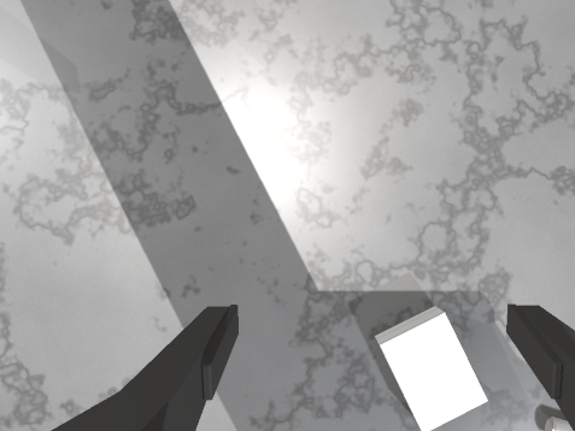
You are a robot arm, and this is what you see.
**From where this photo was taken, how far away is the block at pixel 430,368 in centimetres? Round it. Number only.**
24

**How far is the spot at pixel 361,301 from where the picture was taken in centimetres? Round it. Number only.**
26

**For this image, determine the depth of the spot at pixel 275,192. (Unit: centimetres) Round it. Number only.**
26

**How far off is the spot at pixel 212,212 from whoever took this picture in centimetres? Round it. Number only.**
26

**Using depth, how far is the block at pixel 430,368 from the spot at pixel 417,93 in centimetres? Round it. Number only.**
12

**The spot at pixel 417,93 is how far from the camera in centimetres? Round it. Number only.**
26

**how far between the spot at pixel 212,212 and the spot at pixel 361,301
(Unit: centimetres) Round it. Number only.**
7

